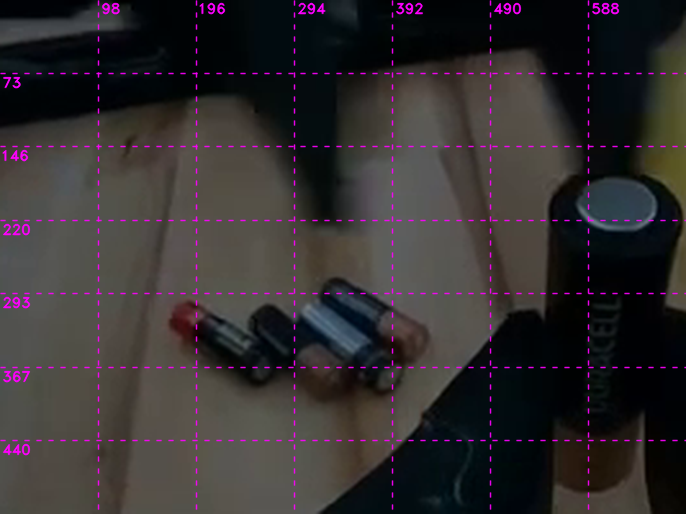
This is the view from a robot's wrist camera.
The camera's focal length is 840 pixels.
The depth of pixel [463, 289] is 340 mm.
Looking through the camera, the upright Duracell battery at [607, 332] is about 88 mm away.
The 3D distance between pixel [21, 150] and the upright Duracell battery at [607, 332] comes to 451 mm.
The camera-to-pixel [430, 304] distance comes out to 337 mm.
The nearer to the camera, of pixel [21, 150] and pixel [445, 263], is pixel [445, 263].
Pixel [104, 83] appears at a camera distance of 499 mm.
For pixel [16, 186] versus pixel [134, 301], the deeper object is pixel [16, 186].
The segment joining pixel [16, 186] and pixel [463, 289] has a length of 249 mm.
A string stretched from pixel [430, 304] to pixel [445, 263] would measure 26 mm.
